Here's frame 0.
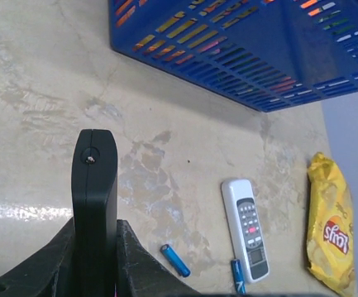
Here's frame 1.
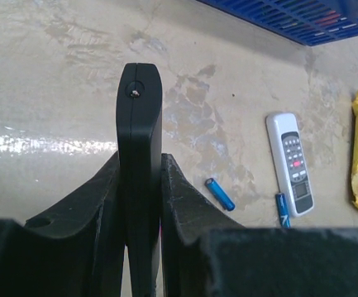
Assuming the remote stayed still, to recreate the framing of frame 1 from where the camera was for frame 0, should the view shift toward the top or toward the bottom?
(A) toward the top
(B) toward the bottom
(B)
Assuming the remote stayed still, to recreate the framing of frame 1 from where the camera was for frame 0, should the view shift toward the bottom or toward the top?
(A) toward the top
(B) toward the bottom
(B)
